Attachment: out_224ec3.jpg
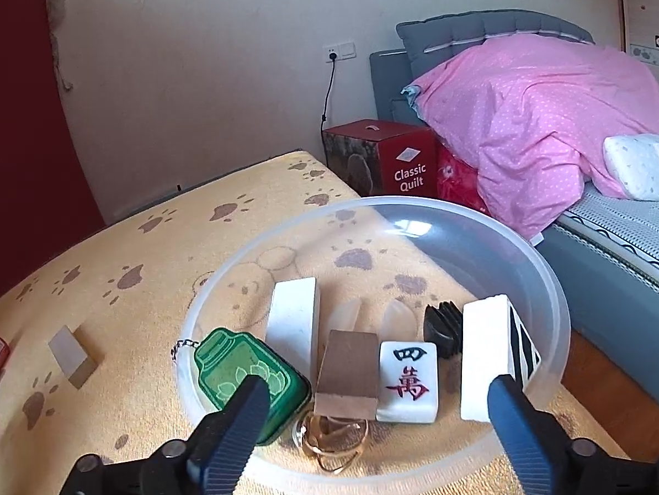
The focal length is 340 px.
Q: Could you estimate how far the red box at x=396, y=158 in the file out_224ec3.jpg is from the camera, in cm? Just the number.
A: 129.4
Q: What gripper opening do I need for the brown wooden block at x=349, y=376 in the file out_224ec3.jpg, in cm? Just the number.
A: 2.7
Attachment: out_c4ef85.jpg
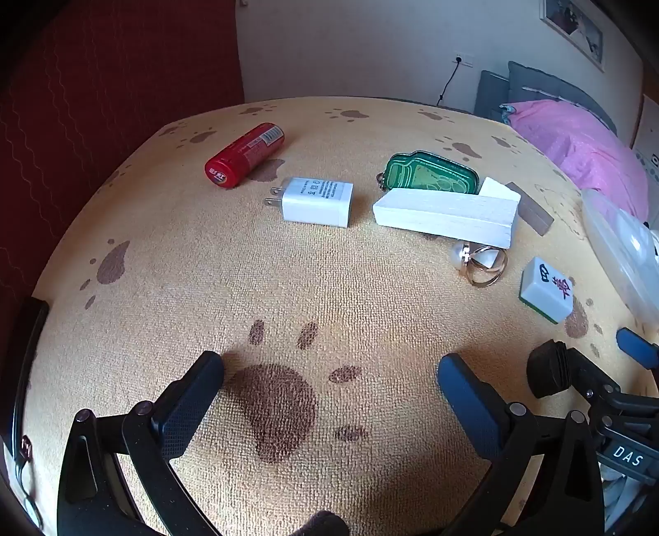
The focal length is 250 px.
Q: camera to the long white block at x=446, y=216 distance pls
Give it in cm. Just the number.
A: 12.6
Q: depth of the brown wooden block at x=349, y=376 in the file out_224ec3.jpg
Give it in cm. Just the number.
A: 15.2
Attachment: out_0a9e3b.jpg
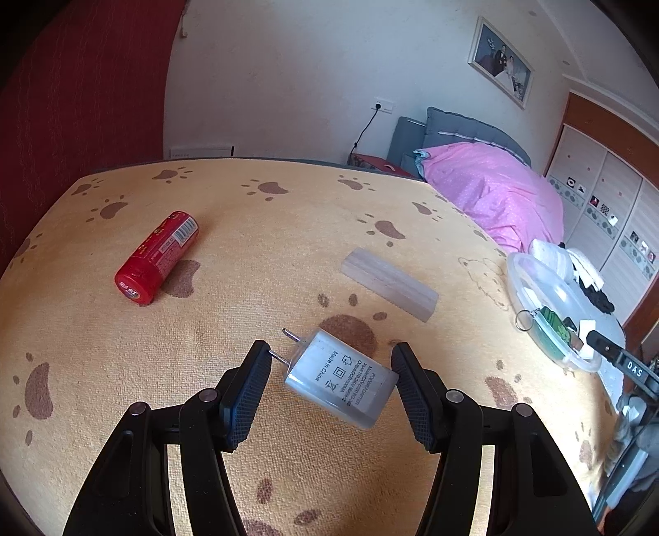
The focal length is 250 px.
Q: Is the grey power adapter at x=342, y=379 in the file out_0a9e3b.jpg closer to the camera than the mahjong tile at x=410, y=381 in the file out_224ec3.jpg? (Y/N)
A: Y
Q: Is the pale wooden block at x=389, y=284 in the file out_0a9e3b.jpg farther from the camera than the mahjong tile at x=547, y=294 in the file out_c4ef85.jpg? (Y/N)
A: Y
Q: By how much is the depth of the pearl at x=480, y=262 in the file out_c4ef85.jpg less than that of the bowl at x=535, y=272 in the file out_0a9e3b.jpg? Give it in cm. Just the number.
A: 19.2
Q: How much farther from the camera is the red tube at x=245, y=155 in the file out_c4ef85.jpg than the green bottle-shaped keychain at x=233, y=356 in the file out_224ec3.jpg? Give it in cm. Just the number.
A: 2.9
